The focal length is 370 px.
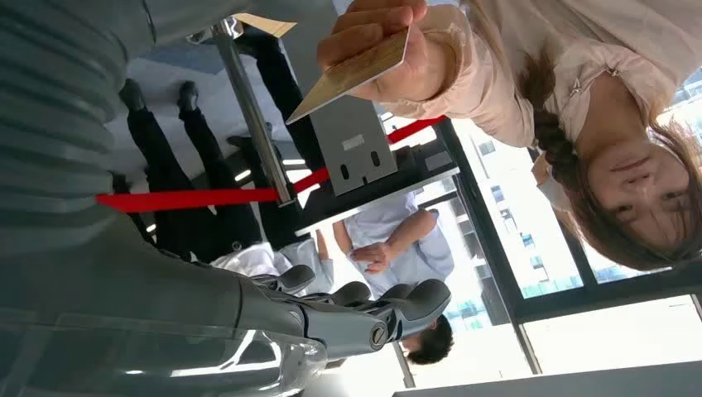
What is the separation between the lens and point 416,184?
1.297m

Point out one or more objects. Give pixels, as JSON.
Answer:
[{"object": "ID card", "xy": [351, 74]}]

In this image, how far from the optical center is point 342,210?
135.4cm

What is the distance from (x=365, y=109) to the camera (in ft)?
4.831
